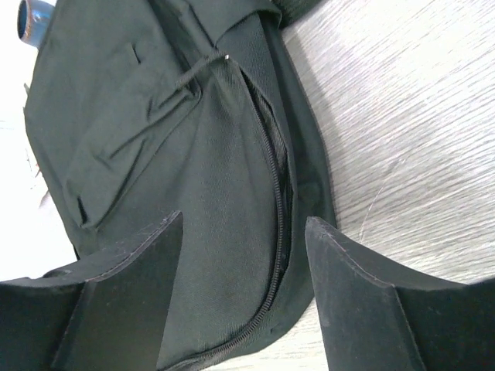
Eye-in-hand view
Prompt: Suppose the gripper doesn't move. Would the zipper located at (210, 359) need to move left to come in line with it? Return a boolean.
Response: false

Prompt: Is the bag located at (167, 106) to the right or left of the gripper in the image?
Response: left

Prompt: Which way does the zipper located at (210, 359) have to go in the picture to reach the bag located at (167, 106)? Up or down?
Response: up

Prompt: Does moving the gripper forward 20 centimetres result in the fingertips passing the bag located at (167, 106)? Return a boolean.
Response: true

